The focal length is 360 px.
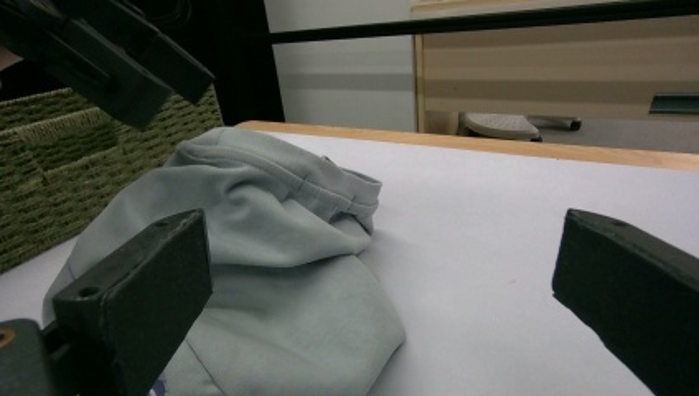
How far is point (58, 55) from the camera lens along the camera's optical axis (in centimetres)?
14.3

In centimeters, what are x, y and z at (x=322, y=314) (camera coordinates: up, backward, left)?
(-7.5, -22.9, 1.7)

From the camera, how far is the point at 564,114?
51.86 inches

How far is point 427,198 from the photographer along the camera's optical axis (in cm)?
36.6

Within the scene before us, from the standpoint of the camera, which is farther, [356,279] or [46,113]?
[46,113]

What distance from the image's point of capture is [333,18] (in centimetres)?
157.5

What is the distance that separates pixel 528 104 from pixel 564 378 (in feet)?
4.56

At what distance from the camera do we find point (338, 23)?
5.167 feet

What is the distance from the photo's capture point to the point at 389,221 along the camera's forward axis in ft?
1.11

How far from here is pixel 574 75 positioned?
1235mm

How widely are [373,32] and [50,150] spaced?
41.76 inches

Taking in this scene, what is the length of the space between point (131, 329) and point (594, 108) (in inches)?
60.43

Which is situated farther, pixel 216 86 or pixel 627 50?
pixel 216 86

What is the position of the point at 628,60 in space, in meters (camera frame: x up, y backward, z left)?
(0.439, -1.135, -0.894)

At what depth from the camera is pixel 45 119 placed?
38.2 cm

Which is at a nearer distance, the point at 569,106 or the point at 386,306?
the point at 386,306

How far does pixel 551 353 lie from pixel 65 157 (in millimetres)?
471

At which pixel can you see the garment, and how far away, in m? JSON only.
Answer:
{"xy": [264, 230], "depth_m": 0.230}
